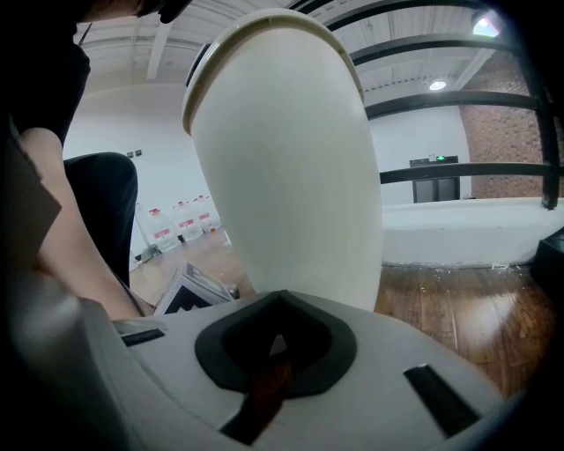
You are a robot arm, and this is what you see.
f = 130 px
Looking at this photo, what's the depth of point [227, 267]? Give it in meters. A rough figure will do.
The camera sees point [227, 267] at a depth of 0.60 m.
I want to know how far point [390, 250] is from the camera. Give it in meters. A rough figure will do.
Seen from the camera, point [390, 250] lies at a depth of 0.30 m.
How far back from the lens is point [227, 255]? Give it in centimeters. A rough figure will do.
The depth of point [227, 255] is 75 cm.
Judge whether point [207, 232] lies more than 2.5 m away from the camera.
No.
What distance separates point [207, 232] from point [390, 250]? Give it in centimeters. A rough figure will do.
Between point [207, 232] and point [390, 250], the distance is 202 cm.
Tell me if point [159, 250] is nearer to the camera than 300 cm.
Yes.
